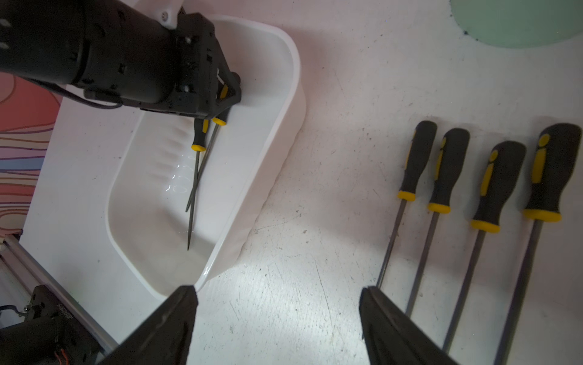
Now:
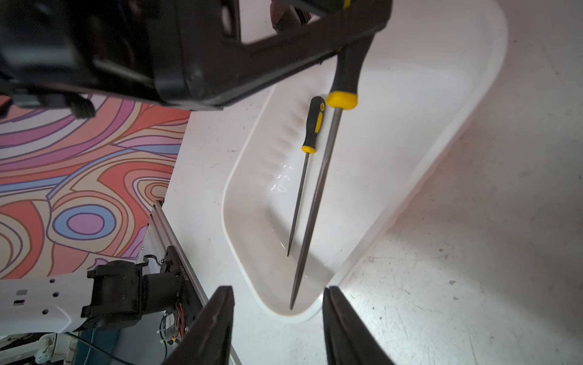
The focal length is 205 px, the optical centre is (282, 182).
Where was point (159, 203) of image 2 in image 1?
[15, 236]
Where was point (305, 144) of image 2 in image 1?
[195, 143]
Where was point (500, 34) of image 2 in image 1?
[296, 63]
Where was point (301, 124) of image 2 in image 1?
[189, 125]
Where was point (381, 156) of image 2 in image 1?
[256, 148]
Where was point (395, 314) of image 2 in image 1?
[274, 268]
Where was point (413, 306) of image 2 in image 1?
[285, 257]
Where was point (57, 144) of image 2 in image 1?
out of view
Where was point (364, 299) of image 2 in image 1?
[254, 264]
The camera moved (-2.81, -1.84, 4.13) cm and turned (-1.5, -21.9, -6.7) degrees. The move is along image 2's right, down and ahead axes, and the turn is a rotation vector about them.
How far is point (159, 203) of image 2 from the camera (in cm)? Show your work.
Match in image 1: (15, 236)
Lens distortion: small
Corrected for the turn = (15, 236) rotated by (1.5, 21.9, 6.7) degrees = (159, 197)
Disparity in y = 197 - 203 = -6 px, too small to triangulate
Depth ≈ 60.7 cm
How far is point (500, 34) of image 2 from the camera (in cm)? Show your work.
Match in image 1: (296, 63)
Lens distortion: small, but non-square pixels can throw off triangulation
Depth ≈ 10.1 cm
